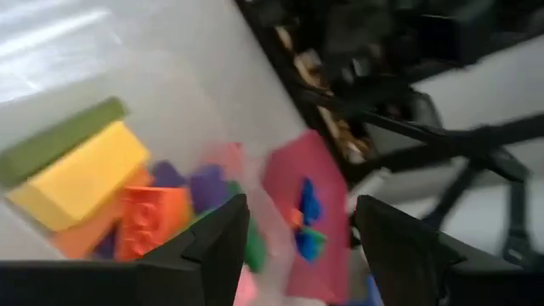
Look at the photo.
(1) Verify: width of the yellow bar > 6 centimetres?
Solution: No
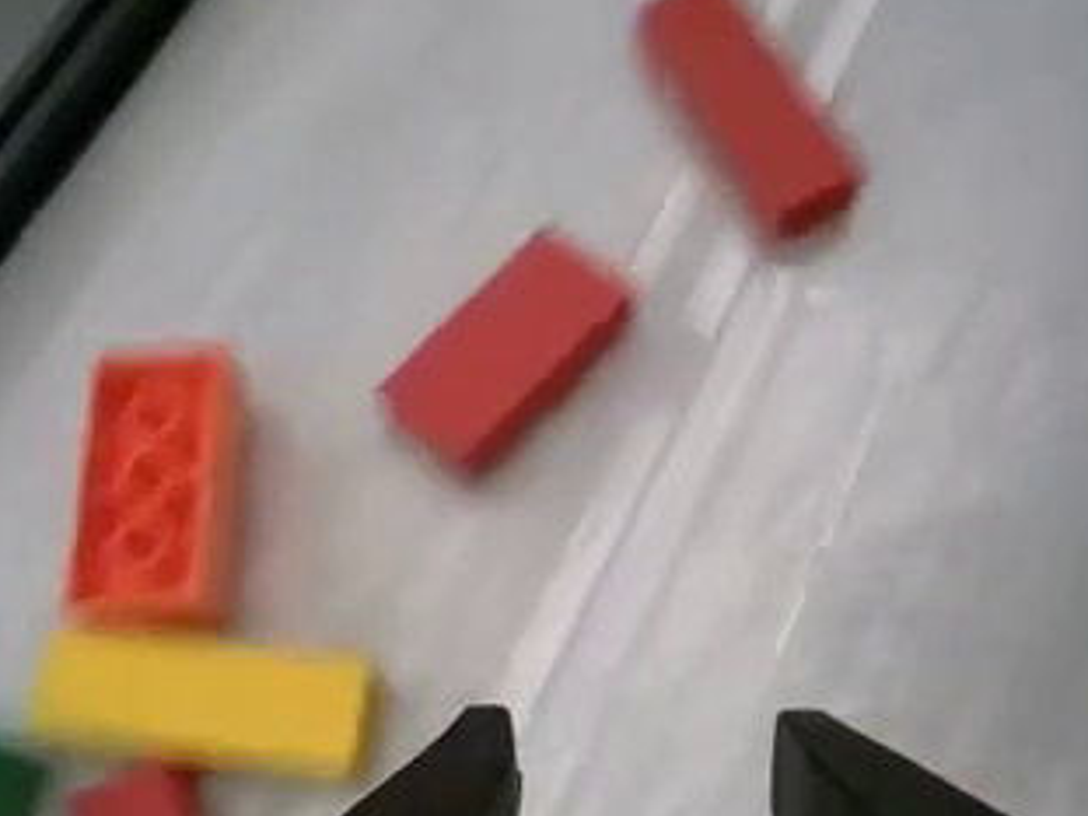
(2) Verify: width of the orange block at pixel <159, 488> > 2 centimetres?
Solution: Yes
